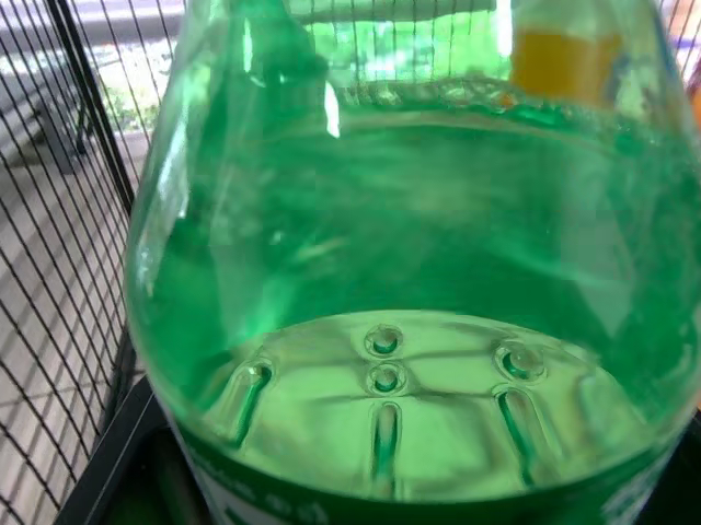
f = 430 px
- Please report the distance between the lens and the surface at (x=392, y=506). In inches, please. No need to be exact. Tell me briefly.
- Somewhere near 3 inches.
- Let me know whether the surface at (x=263, y=474) is farther from the camera than 2 inches. (Y/N)
- Y
- What distance separates the surface at (x=362, y=504) from the camera? In inches, please. No need to be exact. Tell me briefly.
- Roughly 3 inches from the viewpoint.
- depth of the surface at (x=574, y=501)
In inches, please. No need to be exact. Tell me briefly.
- 3 inches from the camera.
